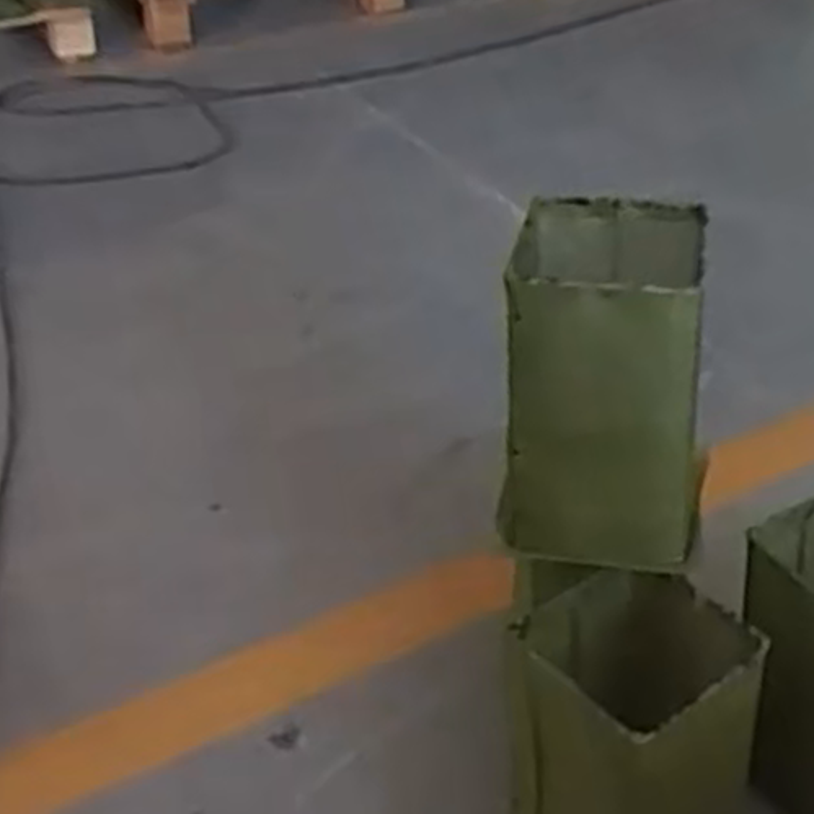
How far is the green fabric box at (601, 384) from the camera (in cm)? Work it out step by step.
Opposite edges: (606, 198), (596, 566)
True span ≈ 29.4 cm
Span in pixels = sqrt((606 - 596)^2 + (566 - 198)^2) = 368 px
Focal length ≈ 1240 px
Depth = focal length * true span / span in pixels = 1240 * 29.4 / 368 = 99.1 cm
